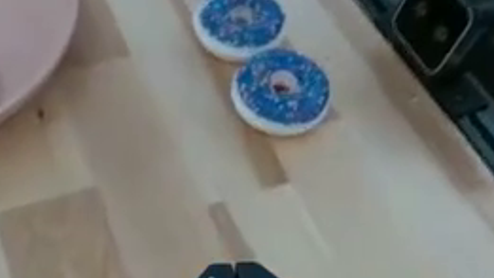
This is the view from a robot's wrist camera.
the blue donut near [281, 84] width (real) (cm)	4.7
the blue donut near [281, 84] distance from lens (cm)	31.0
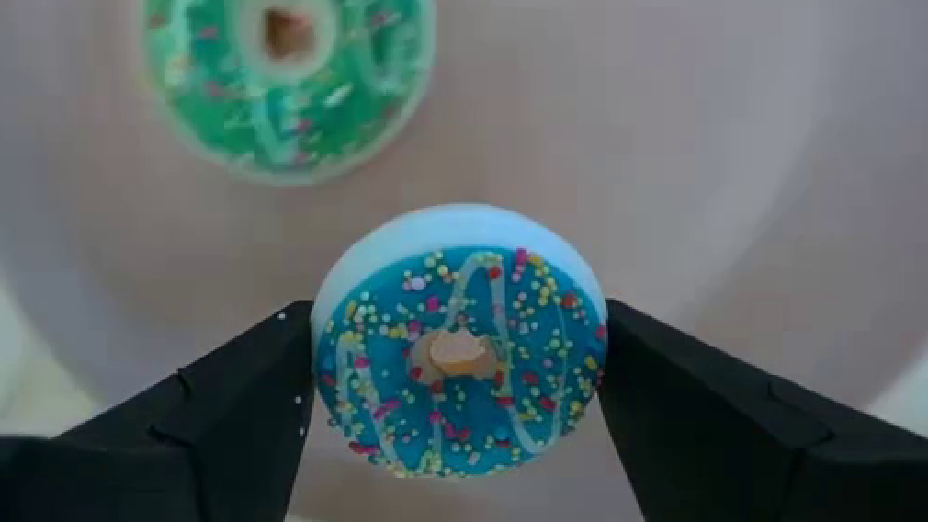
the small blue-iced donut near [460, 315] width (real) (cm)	4.4
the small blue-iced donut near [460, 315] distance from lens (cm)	8.7
